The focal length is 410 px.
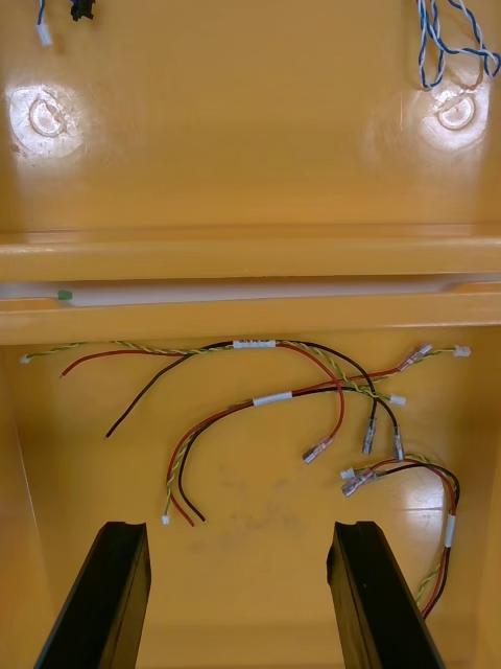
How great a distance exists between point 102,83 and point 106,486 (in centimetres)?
22.8

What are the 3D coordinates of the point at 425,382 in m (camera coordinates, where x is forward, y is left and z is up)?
(0.242, -0.108, -0.028)

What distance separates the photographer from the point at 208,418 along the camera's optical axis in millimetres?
246

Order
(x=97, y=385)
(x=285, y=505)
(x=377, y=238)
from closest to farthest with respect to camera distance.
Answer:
(x=377, y=238) → (x=97, y=385) → (x=285, y=505)

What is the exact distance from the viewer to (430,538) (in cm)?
27.0

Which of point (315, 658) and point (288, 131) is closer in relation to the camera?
point (288, 131)

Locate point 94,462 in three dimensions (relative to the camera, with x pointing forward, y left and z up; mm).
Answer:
(255, 91, -79)

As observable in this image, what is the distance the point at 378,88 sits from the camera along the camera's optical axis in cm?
20.1

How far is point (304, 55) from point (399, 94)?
0.051 m

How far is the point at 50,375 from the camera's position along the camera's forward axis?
9.45 inches

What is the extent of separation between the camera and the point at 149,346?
0.235m

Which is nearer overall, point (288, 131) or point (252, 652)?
point (288, 131)

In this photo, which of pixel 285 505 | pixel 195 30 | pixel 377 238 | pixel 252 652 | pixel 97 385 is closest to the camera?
pixel 377 238

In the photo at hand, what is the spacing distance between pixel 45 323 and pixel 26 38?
142mm

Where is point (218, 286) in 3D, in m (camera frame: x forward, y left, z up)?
(0.173, 0.010, 0.020)

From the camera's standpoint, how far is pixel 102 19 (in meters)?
0.193

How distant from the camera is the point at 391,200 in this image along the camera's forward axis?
0.707 ft

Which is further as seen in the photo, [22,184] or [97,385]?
[97,385]

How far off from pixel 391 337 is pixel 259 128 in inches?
5.25

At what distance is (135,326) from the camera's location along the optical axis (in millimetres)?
167

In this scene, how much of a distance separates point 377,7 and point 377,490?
10.37 inches

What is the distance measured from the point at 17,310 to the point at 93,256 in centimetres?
3.9

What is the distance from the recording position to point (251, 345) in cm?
23.3
